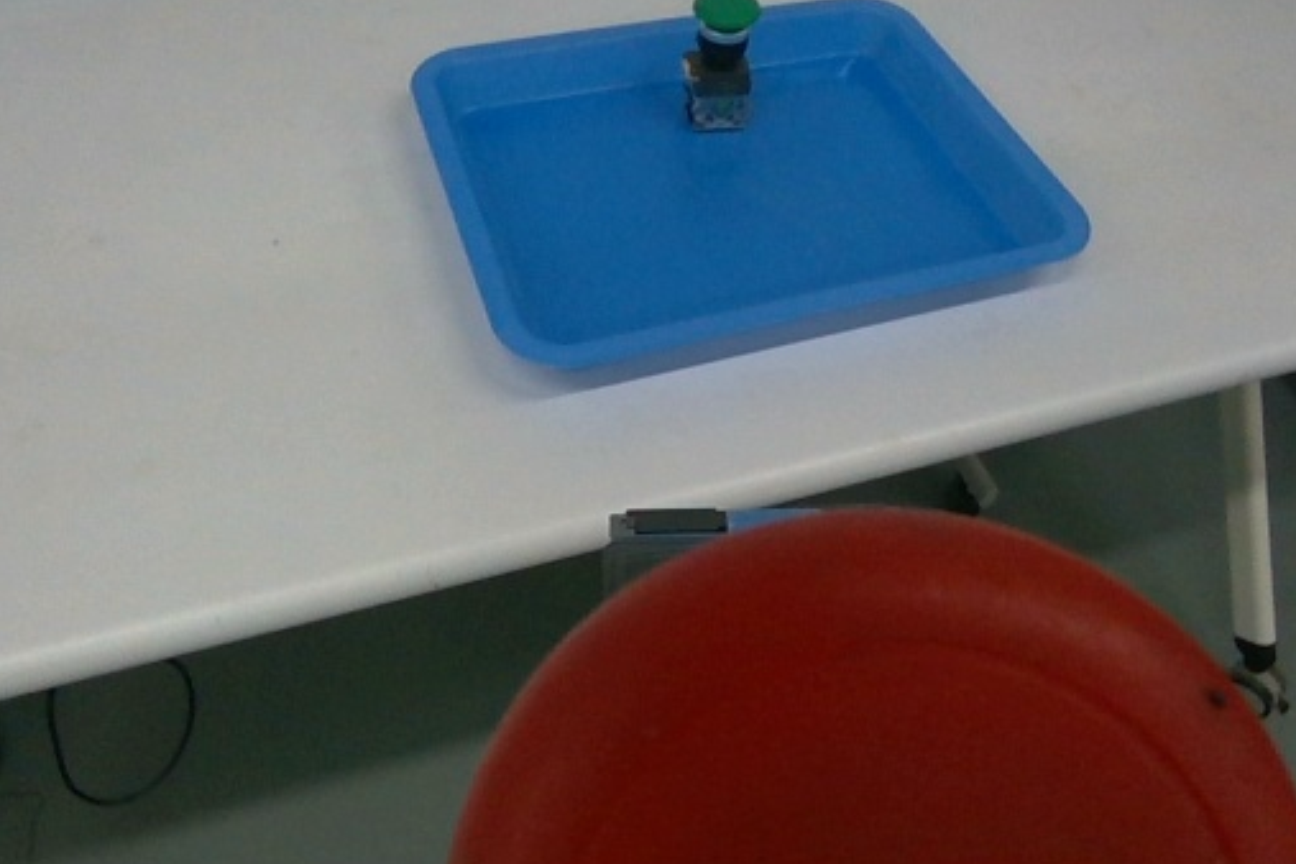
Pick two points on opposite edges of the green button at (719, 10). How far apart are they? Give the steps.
Actual size: about 3.7 cm
Endpoints: (694, 10), (760, 10)
Size in pixels = 760 - 694 = 66 px
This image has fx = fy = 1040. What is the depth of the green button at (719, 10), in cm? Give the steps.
Distance = focal length * actual size / size in pixels = 1040 * 3.7 / 66 = 58.3 cm
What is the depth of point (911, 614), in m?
0.070
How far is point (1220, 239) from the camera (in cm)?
60.6
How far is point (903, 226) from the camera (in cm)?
58.5
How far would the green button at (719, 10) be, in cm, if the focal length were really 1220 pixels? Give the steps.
Distance = focal length * actual size / size in pixels = 1220 * 3.7 / 66 = 68.4 cm
